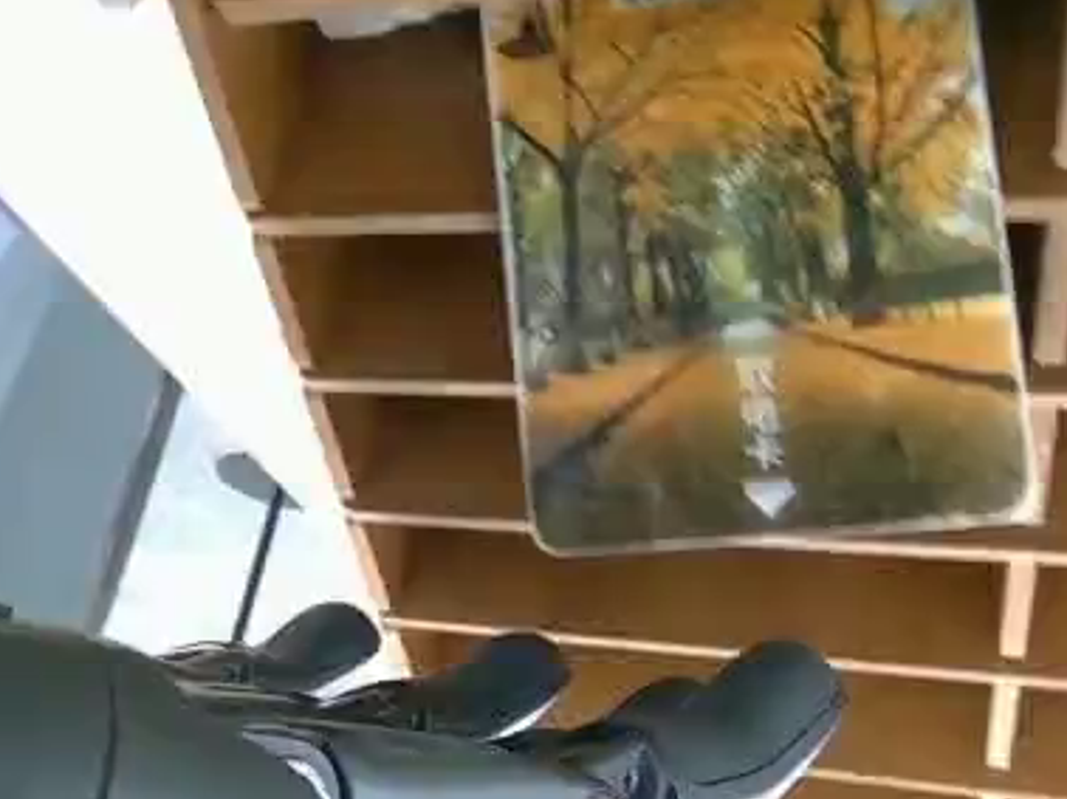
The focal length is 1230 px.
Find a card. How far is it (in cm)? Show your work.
Position in the image: (755, 255)
Edge pixels: (510, 282), (1005, 240)
Apparent size = sqrt((1005 - 510)^2 + (282 - 240)^2) = 497 px
True size: about 5.4 cm
Distance = focal length * true size / apparent size = 1230 * 5.4 / 497 = 13.4 cm
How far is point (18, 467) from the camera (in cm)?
133.3
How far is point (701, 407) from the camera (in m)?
0.137
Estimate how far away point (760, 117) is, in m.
0.135
